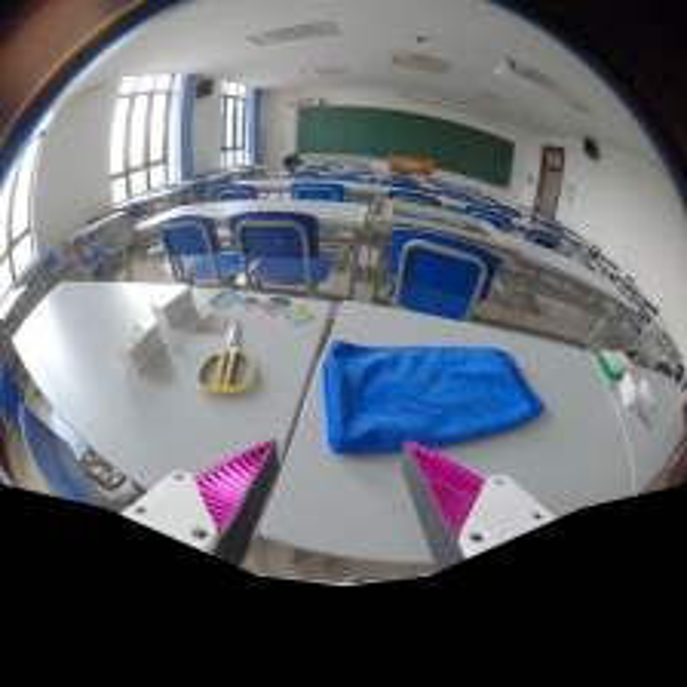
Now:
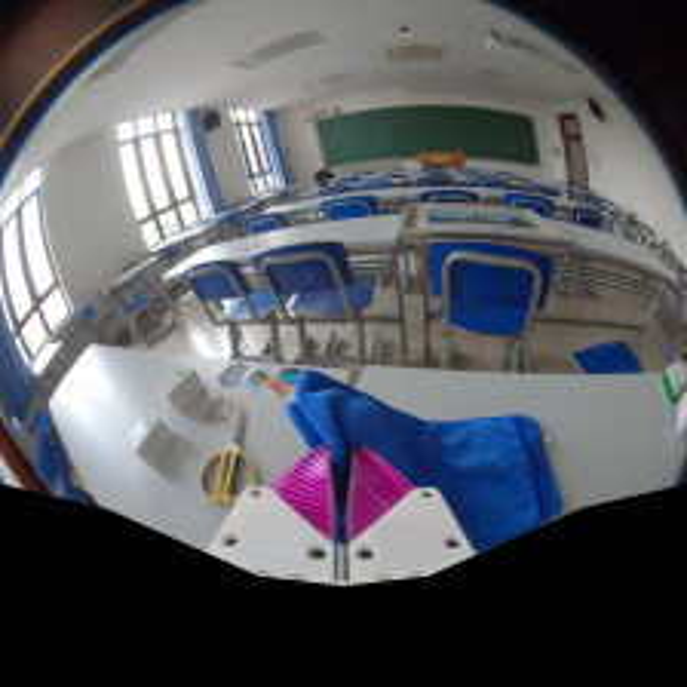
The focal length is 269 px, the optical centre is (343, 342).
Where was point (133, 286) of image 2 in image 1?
[94, 240]
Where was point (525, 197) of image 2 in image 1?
[485, 212]
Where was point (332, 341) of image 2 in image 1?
hidden
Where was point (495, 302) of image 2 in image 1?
[442, 288]
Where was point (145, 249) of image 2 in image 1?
[111, 205]
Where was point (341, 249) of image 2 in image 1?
[314, 222]
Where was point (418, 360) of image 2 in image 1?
hidden
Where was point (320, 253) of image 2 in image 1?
[294, 222]
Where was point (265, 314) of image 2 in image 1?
[226, 276]
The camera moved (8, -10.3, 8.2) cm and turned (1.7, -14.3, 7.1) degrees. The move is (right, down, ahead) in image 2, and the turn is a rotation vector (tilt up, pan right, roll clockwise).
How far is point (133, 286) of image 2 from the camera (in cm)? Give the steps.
In image 1: (94, 240)
Lens distortion: too large to triangulate
Depth by eye ~ 229.7 cm
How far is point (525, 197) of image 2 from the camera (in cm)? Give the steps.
In image 1: (485, 212)
Lens distortion: too large to triangulate
Depth by eye ~ 125.3 cm
